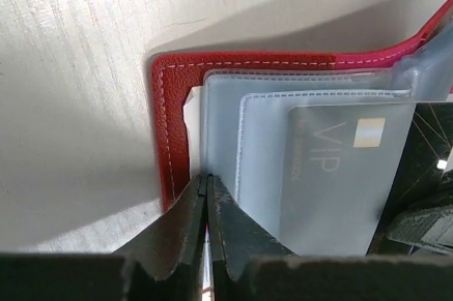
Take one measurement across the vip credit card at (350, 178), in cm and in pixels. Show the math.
Actual size ≈ 3.8 cm
Endpoints: (283, 174), (391, 181)
Apparent size = √((391 - 283)² + (181 - 174)²) = 108 px
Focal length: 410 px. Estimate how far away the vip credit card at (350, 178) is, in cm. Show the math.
Depth = focal length × actual size / apparent size = 410 × 3.8 / 108 = 14.4 cm
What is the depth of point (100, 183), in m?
0.126
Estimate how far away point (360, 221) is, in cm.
15.1
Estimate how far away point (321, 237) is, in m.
0.158
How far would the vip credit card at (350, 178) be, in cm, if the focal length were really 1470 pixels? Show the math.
Depth = focal length × actual size / apparent size = 1470 × 3.8 / 108 = 51.7 cm
